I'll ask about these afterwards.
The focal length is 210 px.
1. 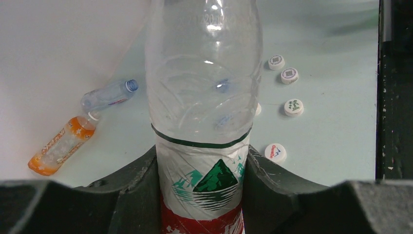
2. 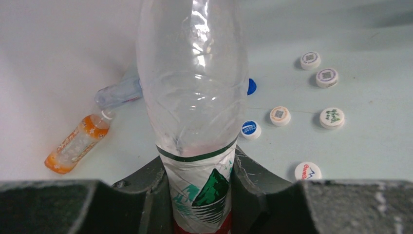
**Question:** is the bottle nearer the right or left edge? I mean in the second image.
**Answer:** Left

